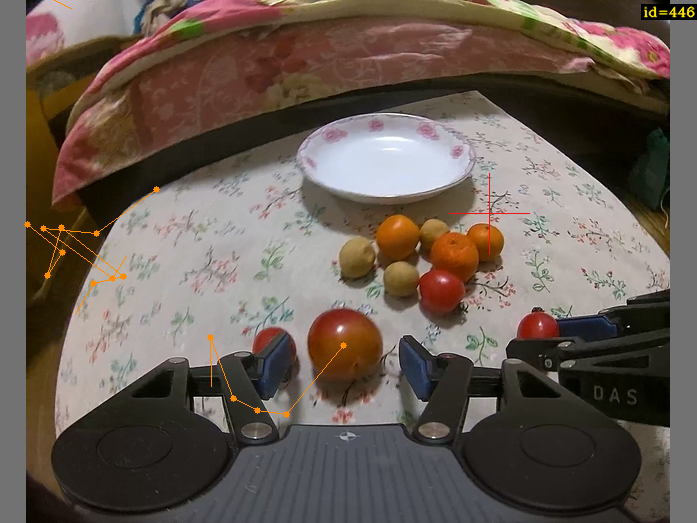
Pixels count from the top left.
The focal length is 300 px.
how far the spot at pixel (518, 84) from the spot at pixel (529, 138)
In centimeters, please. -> ~15.5 centimeters
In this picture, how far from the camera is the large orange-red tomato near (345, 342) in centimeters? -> ~15.5 centimeters
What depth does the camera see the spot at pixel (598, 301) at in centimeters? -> ~18.7 centimeters
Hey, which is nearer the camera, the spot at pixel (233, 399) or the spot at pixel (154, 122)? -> the spot at pixel (233, 399)
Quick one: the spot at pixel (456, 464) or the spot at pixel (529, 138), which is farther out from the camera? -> the spot at pixel (529, 138)
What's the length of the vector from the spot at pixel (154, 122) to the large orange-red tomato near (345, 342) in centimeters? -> ~38.0 centimeters
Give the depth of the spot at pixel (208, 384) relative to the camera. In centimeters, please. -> ~8.8 centimeters
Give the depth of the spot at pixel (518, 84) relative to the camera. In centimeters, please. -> ~40.4 centimeters
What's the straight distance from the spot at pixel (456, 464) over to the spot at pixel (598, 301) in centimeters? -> ~23.5 centimeters
